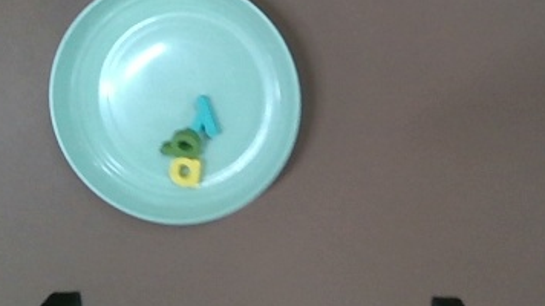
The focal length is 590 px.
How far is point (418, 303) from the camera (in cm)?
50.7
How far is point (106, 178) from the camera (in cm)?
48.5
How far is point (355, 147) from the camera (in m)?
0.488
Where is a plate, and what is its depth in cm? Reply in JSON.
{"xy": [163, 42], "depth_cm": 47.6}
